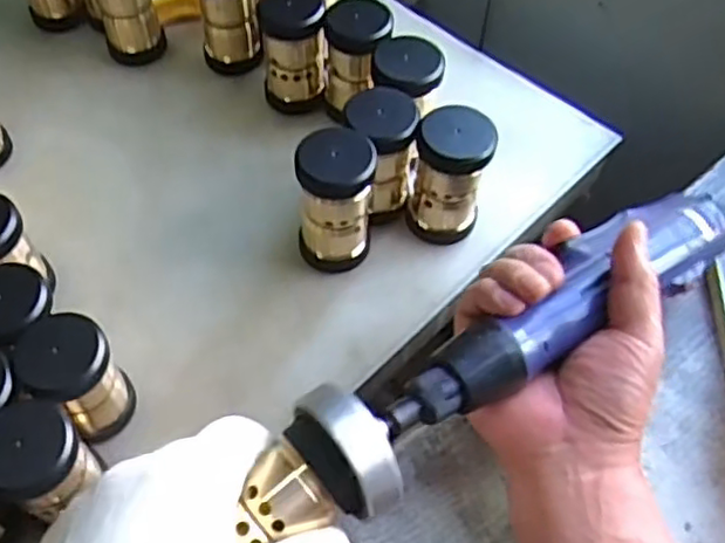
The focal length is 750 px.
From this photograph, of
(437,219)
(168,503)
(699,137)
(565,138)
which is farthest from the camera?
(699,137)

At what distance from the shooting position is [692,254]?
1.383 ft

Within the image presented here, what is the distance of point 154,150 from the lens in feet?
1.774

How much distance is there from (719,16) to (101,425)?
52.9 centimetres

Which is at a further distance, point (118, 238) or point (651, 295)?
point (118, 238)

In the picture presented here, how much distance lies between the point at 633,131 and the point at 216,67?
0.370 meters

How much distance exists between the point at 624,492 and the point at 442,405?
9.2cm

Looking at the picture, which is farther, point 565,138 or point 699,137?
point 699,137

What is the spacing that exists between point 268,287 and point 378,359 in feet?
0.281

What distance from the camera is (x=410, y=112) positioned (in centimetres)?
44.9

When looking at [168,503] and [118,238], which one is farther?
[118,238]

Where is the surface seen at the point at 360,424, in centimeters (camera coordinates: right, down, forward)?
(-0.1, 6.5, 32.2)

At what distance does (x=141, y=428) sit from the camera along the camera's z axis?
417mm

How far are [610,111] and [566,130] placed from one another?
161 mm

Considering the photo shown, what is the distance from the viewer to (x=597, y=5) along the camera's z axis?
0.660 metres

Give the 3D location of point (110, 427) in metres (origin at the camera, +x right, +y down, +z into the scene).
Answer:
(-0.141, 0.087, 0.412)

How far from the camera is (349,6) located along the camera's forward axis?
1.624ft

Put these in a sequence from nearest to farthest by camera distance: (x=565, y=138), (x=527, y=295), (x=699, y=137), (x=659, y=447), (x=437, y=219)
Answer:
(x=527, y=295)
(x=659, y=447)
(x=437, y=219)
(x=565, y=138)
(x=699, y=137)

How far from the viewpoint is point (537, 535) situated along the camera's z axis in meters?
0.354

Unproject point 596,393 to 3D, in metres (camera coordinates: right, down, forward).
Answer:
(0.110, 0.058, 0.364)

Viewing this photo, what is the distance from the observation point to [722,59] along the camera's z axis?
60.6cm

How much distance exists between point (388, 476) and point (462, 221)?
214mm

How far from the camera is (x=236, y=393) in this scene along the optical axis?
43.4cm
